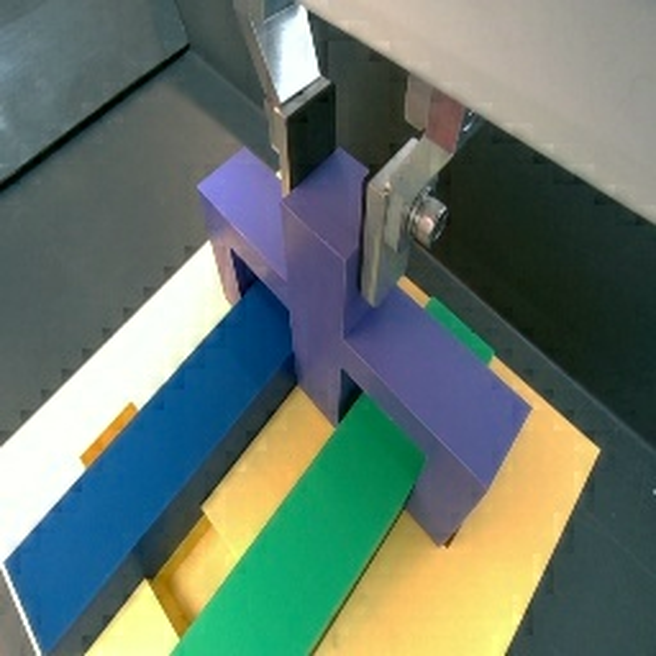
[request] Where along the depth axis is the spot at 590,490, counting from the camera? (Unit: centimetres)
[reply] Approximately 24 centimetres.
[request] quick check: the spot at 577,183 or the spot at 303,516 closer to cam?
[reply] The spot at 303,516.
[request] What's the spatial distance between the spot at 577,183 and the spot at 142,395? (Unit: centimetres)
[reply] Approximately 25 centimetres.
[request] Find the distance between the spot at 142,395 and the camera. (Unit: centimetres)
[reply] Approximately 22 centimetres.
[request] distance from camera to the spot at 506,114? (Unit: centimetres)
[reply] Approximately 7 centimetres.
